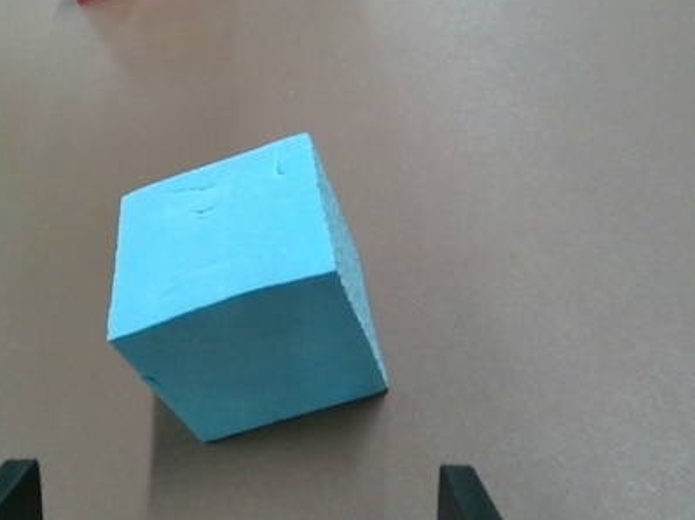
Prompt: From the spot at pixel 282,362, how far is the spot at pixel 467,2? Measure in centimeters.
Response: The distance is about 22.5 centimeters.

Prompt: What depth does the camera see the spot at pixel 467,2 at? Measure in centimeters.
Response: 33.2 centimeters.

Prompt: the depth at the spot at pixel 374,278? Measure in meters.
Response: Maybe 0.236 meters.

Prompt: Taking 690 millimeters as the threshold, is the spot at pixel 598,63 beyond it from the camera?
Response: no

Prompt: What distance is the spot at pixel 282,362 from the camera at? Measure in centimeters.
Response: That's 18.7 centimeters.

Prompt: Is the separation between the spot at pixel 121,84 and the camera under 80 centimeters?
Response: yes

